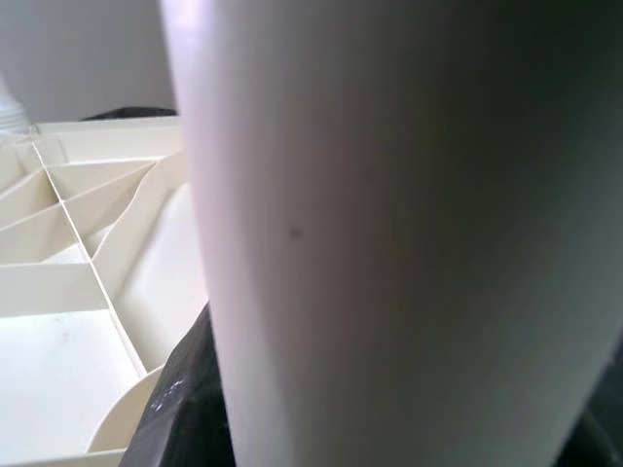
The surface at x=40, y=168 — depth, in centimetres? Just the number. 37.4
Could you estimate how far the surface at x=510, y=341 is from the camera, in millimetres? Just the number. 51
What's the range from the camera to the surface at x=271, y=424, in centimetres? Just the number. 6.1
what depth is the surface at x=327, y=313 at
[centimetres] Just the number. 5.3
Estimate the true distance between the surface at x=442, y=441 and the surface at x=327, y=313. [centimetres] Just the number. 2.7
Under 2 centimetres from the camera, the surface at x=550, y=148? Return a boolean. False
